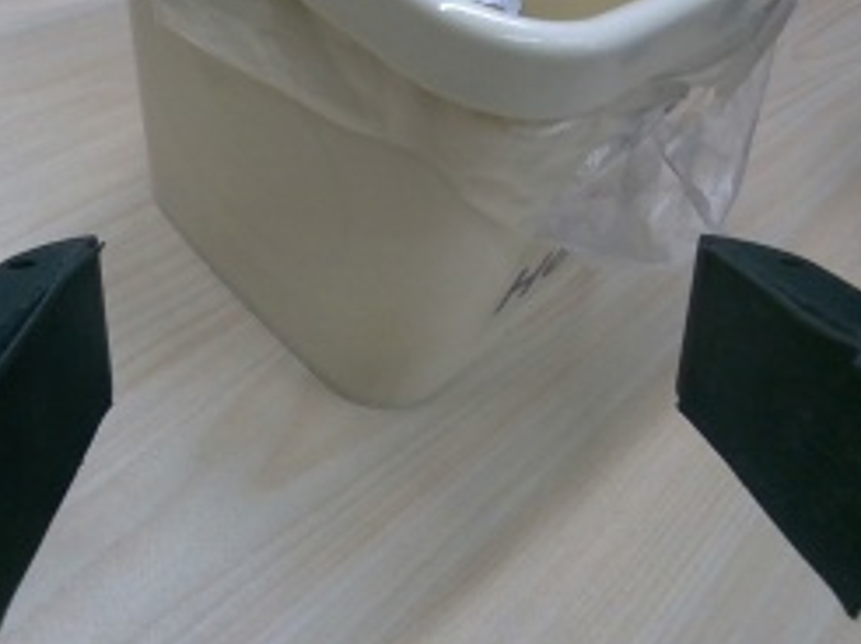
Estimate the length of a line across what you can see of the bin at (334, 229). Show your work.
Actual size ≈ 18.5 cm
Edge pixels: (145, 106), (757, 106)
Size in the image = 757 - 145 = 612 px
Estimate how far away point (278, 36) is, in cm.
16.7
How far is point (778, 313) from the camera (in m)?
0.08
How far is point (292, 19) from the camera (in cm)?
16.1
